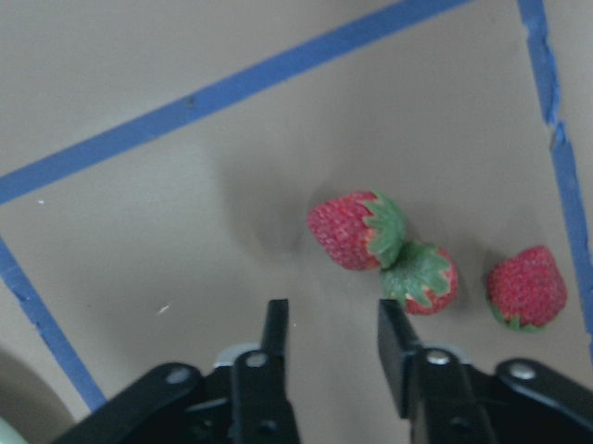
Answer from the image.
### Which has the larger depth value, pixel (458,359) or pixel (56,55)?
Pixel (56,55)

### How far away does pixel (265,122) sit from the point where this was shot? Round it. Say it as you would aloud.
Seventeen centimetres

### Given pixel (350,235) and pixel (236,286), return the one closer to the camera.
Pixel (350,235)

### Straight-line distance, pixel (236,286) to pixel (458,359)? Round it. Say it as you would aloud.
Eleven centimetres

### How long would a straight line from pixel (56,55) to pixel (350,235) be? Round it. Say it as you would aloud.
Thirteen centimetres

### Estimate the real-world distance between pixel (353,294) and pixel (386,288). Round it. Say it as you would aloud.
Two centimetres

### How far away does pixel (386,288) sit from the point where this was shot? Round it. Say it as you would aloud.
Eighteen centimetres

